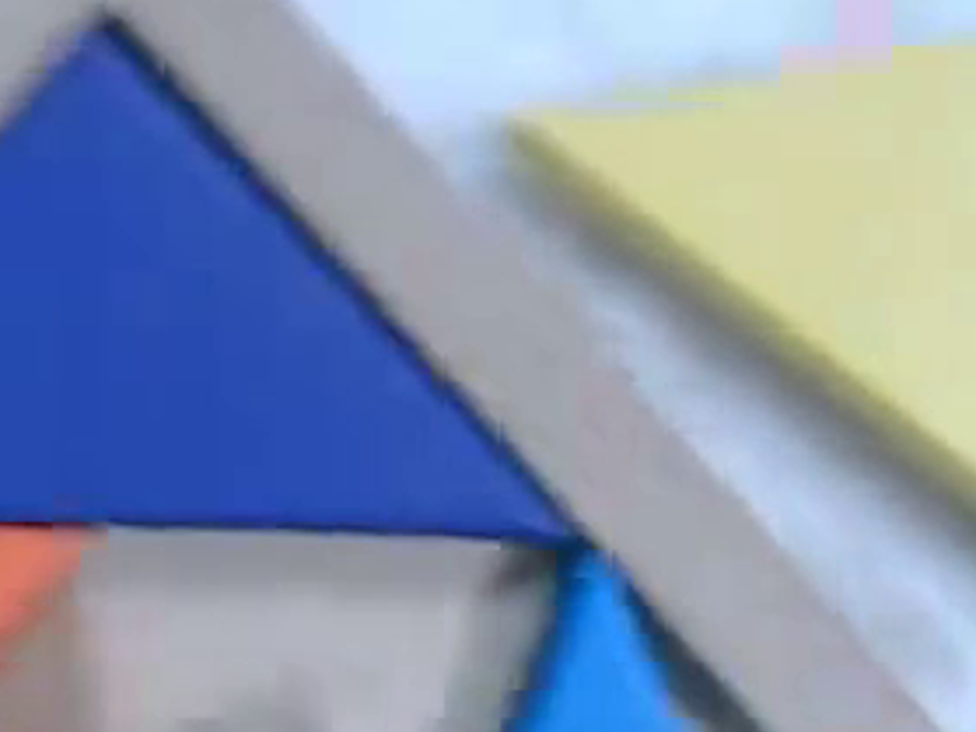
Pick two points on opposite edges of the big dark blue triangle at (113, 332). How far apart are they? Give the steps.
True span ≈ 3.5 cm
Edge pixels: (108, 522), (122, 25)
Span in the image = √((122 − 108)² + (522 − 25)²) = 497 px
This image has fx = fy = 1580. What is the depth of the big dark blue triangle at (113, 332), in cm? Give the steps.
Distance from the camera = focal length × true span ÷ span in the image = 1580 × 3.5 ÷ 497 = 11.1 cm
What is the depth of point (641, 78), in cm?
11.8
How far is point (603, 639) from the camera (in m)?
0.116
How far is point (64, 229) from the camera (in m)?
0.110
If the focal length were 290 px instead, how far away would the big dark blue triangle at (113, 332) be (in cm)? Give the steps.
Distance from the camera = focal length × true span ÷ span in the image = 290 × 3.5 ÷ 497 = 2.0 cm
